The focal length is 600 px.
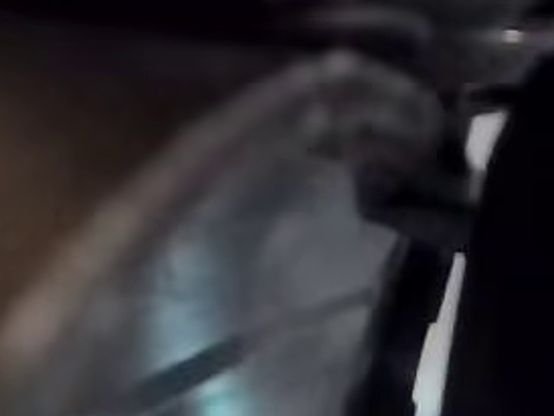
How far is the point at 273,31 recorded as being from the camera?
0.205 ft

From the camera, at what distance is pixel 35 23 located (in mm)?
70

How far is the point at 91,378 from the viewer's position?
0.218 feet

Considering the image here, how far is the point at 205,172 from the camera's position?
0.207 feet

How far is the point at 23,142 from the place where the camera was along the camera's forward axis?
6.7cm

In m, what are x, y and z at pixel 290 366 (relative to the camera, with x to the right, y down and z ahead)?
(0.002, 0.019, 0.072)

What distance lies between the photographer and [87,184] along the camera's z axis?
0.219 feet

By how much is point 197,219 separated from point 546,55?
41 mm

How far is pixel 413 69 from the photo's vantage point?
0.060 meters

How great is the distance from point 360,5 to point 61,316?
0.045 metres

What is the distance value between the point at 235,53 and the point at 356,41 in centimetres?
1.3

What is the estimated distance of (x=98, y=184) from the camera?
67 mm

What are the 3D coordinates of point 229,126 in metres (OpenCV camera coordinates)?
(-0.005, -0.008, 0.061)

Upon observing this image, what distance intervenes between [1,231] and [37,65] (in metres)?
0.019

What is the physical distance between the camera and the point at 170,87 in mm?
64

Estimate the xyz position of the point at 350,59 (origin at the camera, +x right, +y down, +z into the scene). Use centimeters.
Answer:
(0.8, -1.5, 6.3)
